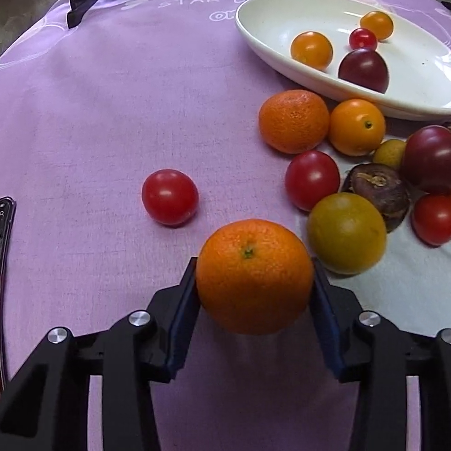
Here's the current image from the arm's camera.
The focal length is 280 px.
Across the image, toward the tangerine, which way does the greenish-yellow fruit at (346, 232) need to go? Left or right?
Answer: Left
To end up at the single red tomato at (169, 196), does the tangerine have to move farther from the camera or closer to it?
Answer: Farther
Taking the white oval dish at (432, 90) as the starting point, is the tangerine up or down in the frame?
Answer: Down
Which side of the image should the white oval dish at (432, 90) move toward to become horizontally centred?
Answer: Left
